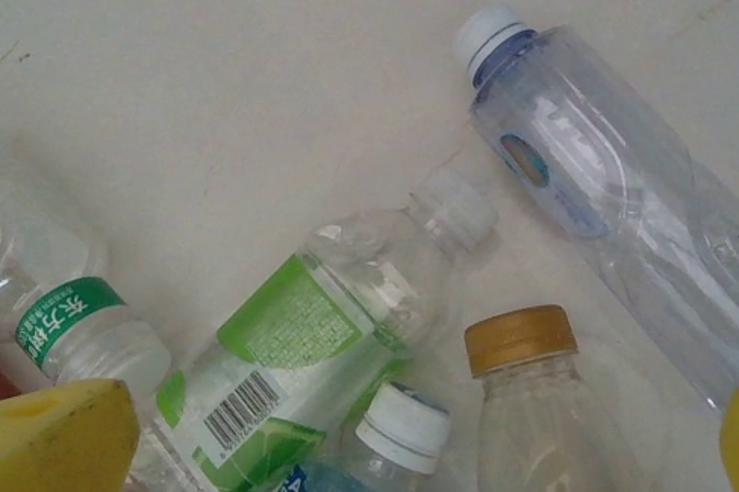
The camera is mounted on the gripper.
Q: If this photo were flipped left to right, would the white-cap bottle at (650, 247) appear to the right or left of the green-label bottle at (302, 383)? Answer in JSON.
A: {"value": "left"}
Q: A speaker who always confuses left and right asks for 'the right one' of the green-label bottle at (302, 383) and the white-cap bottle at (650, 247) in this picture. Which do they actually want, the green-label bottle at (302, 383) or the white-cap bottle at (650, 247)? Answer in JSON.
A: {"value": "the green-label bottle"}
